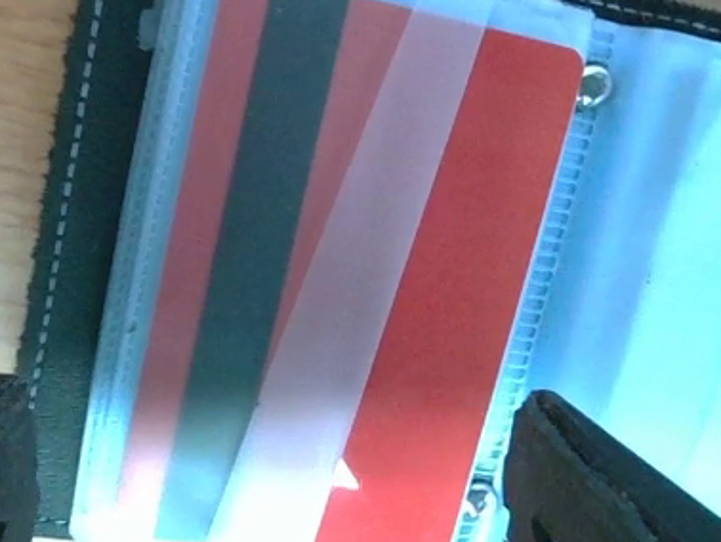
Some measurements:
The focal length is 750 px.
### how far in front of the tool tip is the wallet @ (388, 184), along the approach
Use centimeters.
Approximately 2.5 cm.

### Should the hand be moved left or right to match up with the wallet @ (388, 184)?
Right, I think.

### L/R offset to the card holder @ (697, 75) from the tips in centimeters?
From here, 6.3 cm right.

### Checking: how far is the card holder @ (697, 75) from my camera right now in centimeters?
It's about 11.3 cm away.

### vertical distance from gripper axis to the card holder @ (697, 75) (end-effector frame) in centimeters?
3.3 cm up.

